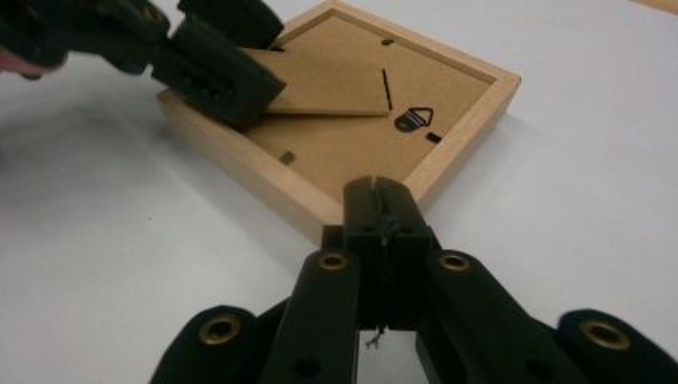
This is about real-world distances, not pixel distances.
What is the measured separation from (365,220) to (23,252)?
0.487 feet

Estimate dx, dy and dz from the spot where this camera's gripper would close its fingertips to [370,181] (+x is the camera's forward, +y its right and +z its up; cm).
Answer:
(-0.6, 0.1, 1.0)

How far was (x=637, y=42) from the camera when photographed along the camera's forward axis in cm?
23.7

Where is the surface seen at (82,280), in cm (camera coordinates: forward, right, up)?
(13.4, -10.0, -3.5)

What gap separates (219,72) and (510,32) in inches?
8.51

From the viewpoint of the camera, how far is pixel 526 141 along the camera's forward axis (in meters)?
0.18

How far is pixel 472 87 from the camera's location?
16.4cm

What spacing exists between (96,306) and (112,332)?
13mm

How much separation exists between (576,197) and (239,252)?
15.3 cm

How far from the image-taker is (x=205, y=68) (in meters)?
0.12

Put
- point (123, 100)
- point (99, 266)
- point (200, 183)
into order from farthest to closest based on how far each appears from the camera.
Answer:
point (123, 100) → point (200, 183) → point (99, 266)

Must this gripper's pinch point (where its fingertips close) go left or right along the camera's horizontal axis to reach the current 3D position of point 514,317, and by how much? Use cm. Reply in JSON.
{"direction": "right", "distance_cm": 2.0}

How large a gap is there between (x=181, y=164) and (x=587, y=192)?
0.634 ft

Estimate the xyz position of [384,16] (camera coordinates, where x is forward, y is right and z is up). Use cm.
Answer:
(25.5, 3.4, 12.9)

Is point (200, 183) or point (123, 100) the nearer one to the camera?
point (200, 183)

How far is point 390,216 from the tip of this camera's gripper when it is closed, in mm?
31

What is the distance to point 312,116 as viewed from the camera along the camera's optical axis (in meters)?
0.15

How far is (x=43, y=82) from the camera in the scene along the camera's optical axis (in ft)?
0.68

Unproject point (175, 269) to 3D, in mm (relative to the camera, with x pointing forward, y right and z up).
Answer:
(137, -65, -31)

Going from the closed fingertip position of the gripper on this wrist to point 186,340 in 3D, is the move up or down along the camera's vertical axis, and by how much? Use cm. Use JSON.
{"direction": "down", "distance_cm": 1.7}

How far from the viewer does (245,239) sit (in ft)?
0.48

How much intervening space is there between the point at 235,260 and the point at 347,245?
0.254 feet

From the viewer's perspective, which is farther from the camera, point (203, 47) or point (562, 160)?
point (562, 160)

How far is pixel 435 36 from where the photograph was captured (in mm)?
240

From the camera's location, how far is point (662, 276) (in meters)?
0.14

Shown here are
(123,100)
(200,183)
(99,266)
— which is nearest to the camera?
(99,266)

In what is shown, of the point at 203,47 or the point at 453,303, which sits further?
the point at 203,47
